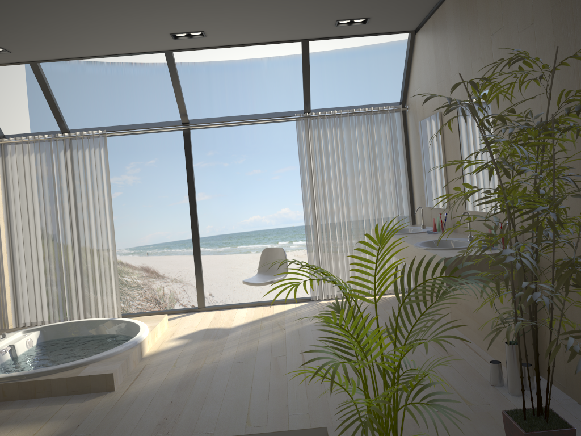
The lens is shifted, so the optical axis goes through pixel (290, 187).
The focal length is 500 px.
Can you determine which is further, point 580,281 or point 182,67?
point 182,67

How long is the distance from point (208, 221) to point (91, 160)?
1036cm

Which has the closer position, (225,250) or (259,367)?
(259,367)

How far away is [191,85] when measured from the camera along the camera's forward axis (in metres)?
15.7

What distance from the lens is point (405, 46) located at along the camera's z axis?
15290 mm

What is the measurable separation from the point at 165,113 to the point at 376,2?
1227 centimetres

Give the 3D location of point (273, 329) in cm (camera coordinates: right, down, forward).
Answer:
(-15, 131, 464)

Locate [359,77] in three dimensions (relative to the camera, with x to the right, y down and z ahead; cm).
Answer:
(214, -343, 1563)

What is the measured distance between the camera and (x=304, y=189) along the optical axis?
5553 millimetres

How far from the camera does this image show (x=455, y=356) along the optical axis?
3547mm

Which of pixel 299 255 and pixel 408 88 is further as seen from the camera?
pixel 299 255

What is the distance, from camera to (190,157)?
18.5 feet

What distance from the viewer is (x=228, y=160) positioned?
15874mm

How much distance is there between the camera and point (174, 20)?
416 centimetres

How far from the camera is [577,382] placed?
2683mm

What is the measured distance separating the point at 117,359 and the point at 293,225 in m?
12.2

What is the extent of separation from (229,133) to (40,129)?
5.37 m

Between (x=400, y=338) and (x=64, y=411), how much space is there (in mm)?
2482

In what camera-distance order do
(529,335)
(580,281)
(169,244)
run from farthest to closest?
(169,244) > (529,335) > (580,281)

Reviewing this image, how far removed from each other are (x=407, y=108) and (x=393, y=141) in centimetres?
39

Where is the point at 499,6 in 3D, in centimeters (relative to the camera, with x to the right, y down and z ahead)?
(133, -116, 321)

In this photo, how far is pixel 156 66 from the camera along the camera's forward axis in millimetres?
15477

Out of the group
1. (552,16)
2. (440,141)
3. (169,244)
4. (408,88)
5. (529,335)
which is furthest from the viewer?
(169,244)
